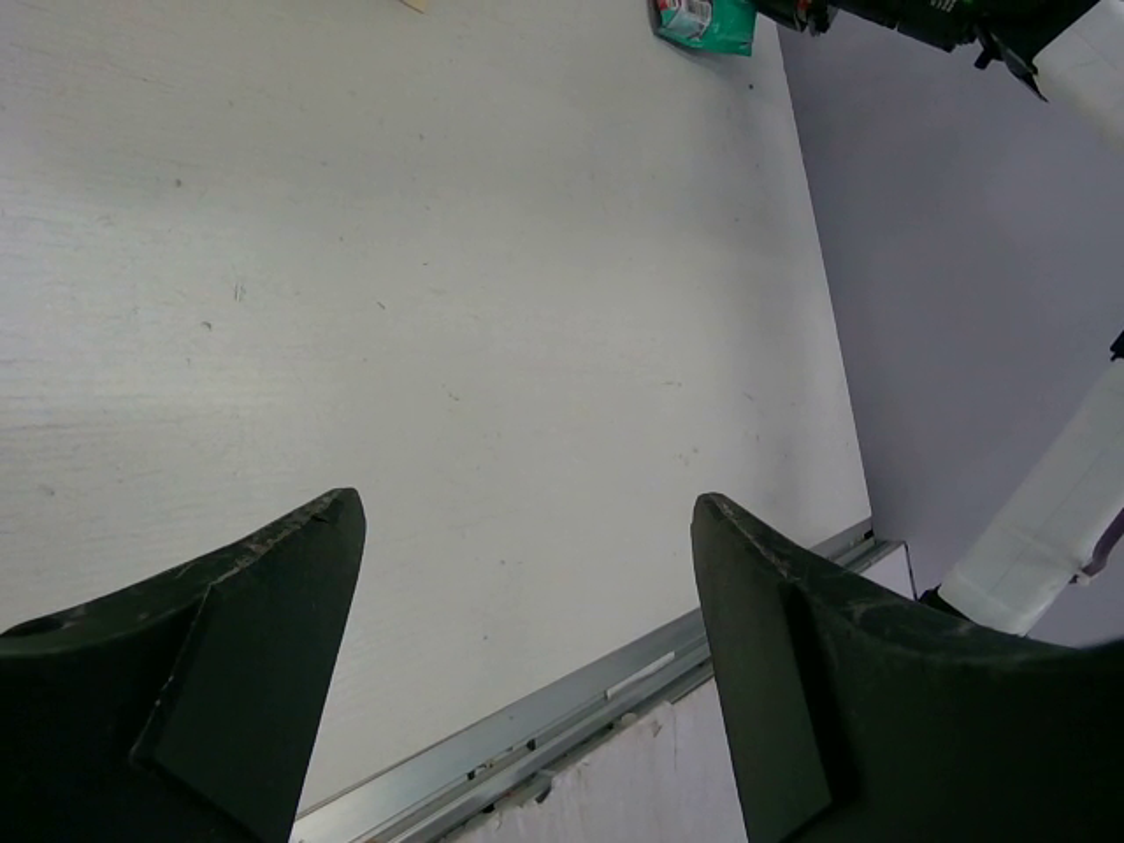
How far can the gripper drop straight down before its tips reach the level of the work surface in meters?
0.157 metres.
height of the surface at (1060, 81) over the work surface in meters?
0.237 metres.
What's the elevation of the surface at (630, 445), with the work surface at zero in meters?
0.000 metres.
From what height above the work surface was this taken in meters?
0.265 metres.
